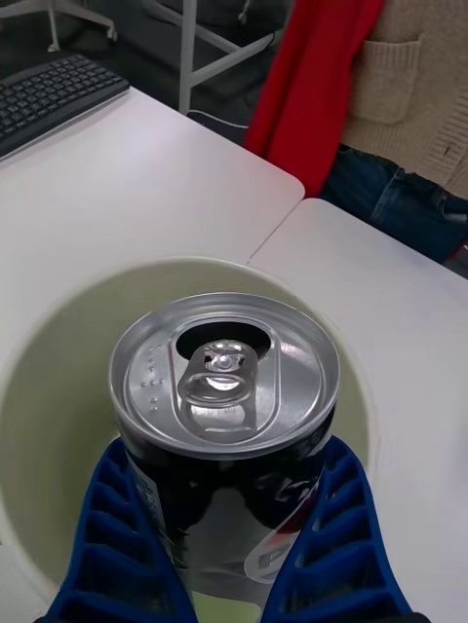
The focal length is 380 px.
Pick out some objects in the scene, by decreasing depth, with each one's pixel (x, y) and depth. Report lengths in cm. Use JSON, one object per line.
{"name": "black keyboard", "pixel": [35, 100], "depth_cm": 62.7}
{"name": "light green bowl", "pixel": [57, 421], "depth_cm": 24.5}

